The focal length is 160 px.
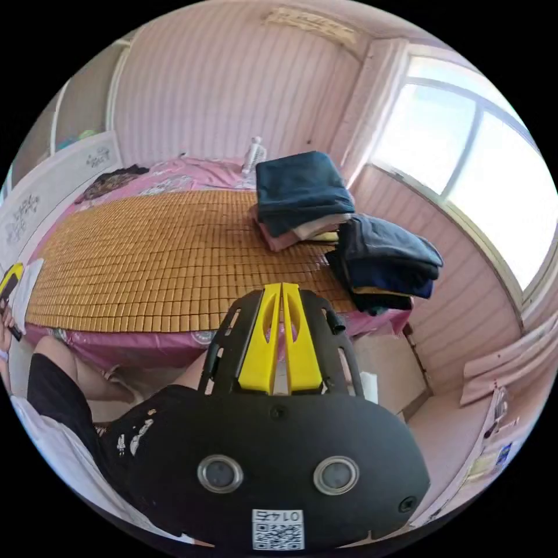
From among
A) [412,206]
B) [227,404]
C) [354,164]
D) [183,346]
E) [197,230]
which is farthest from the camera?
[354,164]

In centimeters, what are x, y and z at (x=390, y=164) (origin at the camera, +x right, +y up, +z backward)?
(109.3, 114.3, -109.4)

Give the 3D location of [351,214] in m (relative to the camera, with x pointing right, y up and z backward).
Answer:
(0.212, 0.196, -0.415)

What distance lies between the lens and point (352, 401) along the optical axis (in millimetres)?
45

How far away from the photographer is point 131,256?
39.0cm

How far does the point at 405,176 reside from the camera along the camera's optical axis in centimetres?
99.7

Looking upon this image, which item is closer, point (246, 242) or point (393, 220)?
point (246, 242)

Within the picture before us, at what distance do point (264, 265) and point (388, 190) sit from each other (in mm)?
1530

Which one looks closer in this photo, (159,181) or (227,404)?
(227,404)

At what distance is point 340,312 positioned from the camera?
0.425m

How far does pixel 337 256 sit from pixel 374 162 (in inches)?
64.46

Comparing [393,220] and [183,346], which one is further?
[393,220]

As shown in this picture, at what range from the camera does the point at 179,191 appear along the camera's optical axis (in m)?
0.720

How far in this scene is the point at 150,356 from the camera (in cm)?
32.1

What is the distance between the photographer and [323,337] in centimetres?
7.5

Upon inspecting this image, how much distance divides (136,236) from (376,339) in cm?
145.3

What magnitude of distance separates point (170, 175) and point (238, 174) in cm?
51.9

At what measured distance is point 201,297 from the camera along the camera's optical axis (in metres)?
0.368

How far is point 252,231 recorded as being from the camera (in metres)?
0.579

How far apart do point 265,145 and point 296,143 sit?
0.376m

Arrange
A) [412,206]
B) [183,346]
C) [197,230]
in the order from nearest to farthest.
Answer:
[183,346] < [197,230] < [412,206]

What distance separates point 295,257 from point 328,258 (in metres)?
0.112

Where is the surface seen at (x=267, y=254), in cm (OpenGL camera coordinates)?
(-3.3, 9.3, -51.1)
